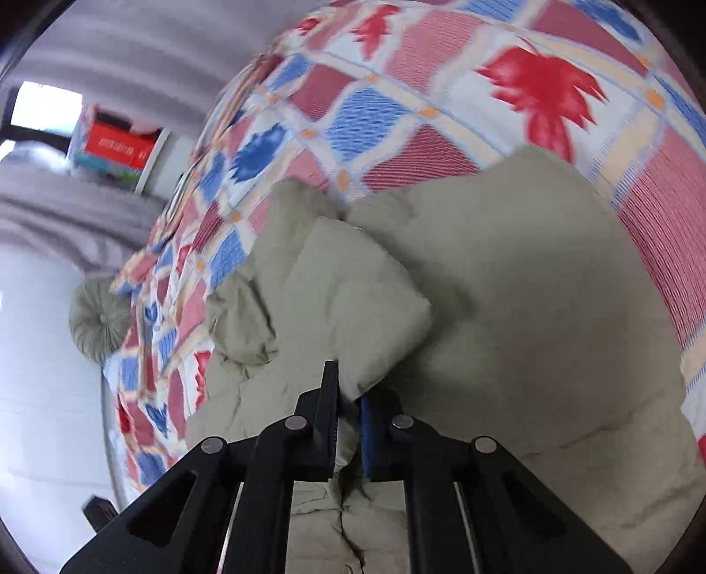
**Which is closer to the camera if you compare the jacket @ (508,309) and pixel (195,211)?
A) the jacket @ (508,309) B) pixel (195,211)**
A

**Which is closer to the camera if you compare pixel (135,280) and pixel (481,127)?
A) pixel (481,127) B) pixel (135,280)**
A

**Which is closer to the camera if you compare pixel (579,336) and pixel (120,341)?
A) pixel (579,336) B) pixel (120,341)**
A

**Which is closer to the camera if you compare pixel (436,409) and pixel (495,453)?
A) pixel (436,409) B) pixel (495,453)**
B

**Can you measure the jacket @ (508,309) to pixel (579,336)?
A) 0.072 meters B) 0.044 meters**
B

